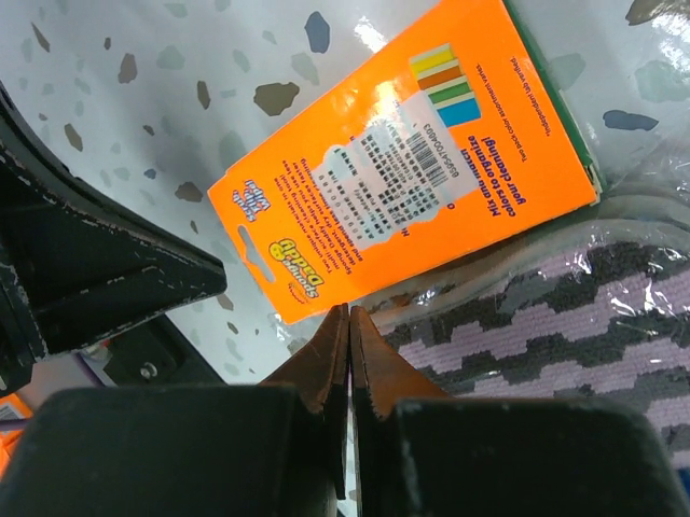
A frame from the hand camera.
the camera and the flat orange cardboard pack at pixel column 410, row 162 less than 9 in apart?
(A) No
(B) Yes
(B)
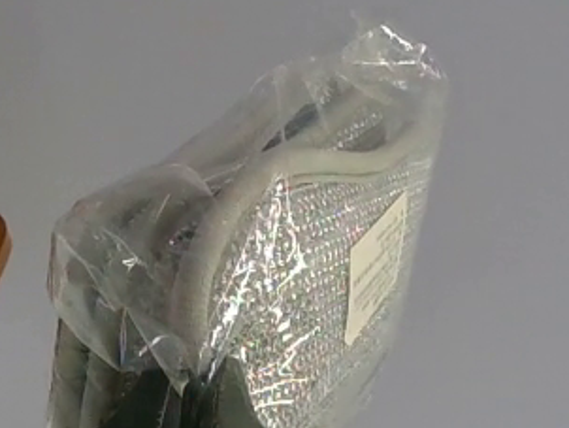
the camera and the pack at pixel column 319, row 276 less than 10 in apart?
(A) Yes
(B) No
(A)
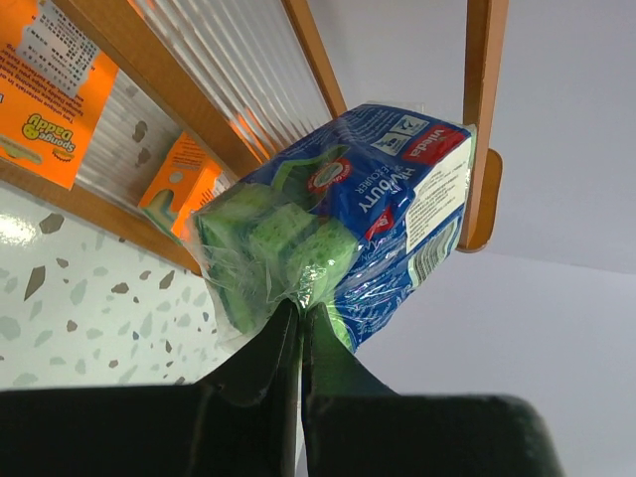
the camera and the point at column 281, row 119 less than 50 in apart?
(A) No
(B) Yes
(B)
